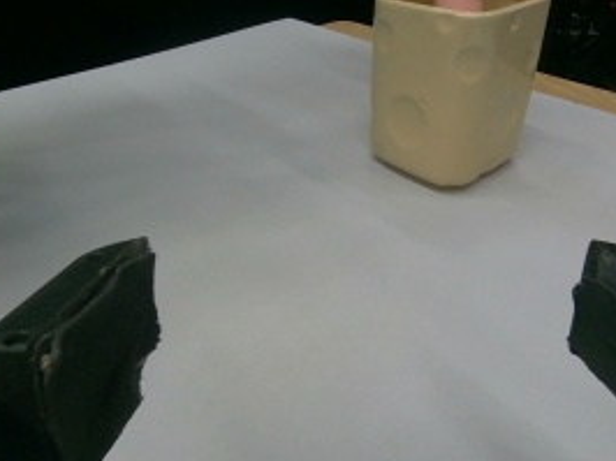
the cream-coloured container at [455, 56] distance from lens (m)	0.267
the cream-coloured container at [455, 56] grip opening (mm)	95
